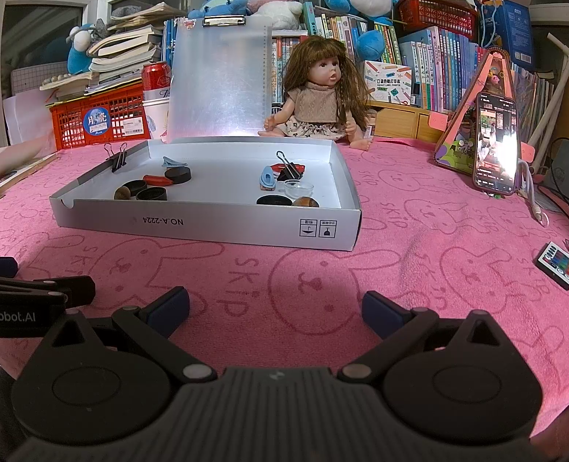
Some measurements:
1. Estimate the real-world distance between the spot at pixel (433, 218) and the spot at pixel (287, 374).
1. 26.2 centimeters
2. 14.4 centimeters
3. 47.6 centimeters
1.
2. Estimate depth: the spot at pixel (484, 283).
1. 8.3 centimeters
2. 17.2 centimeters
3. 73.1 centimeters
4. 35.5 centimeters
2.
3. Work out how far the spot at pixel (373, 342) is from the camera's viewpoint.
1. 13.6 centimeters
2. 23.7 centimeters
1.
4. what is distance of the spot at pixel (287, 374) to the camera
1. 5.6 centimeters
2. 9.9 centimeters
1.
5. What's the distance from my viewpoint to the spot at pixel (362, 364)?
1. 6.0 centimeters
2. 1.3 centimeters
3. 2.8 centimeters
1.
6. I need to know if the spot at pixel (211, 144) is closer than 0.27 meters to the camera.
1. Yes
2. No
2.
